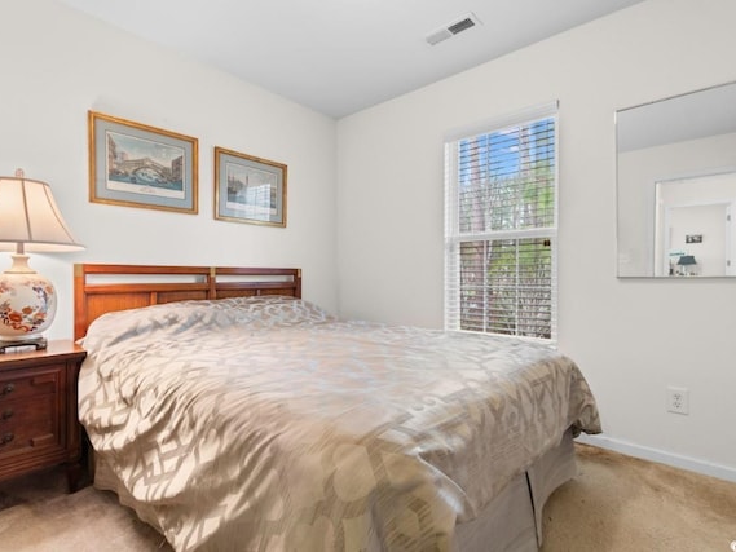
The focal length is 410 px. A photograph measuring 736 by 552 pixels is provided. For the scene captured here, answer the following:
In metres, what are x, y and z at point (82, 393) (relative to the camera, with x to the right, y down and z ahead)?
(-1.26, 0.52, 1.82)

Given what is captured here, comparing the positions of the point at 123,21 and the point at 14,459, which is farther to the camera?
the point at 123,21

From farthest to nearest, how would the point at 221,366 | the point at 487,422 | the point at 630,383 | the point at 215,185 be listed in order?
the point at 215,185, the point at 630,383, the point at 221,366, the point at 487,422

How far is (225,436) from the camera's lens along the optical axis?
3.57ft

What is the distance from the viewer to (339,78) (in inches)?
119

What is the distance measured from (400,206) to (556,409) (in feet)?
6.81

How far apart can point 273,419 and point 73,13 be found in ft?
8.36

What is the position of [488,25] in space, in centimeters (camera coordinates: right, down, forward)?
(70, -145, 241)

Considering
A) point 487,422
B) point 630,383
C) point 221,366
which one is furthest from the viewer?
point 630,383

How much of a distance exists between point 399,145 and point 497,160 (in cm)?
84

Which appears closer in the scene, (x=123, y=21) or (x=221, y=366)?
(x=221, y=366)

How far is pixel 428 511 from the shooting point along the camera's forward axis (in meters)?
0.83

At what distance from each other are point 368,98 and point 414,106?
0.40m

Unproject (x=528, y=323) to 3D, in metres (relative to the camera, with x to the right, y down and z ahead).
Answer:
(1.04, 0.31, 2.71)

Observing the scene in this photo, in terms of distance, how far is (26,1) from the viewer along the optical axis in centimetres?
208

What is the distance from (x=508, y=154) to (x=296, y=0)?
160 centimetres

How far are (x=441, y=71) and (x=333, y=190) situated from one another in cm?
136

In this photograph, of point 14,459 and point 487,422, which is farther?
point 14,459

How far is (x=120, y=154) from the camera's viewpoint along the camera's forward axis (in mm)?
2417

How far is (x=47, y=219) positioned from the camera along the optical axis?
186 centimetres

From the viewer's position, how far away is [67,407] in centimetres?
182

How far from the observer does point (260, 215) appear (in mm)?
3180

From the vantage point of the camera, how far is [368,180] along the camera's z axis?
354cm
